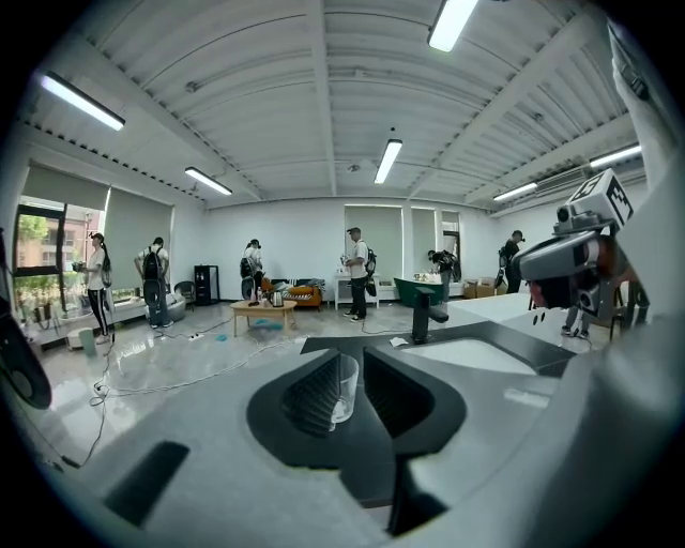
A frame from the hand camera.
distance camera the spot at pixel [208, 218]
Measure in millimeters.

The spot at pixel [208, 218] sits about 3749 millimeters away.

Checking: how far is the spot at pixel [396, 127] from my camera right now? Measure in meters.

Around 1.778 meters.

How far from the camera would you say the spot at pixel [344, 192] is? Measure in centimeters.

The spot at pixel [344, 192] sits about 376.4 centimeters away.

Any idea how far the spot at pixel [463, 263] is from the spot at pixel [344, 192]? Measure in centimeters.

It's about 394.5 centimeters.

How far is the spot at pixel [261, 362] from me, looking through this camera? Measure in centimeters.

Somewhere near 148.2 centimeters.

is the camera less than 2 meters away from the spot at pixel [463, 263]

No

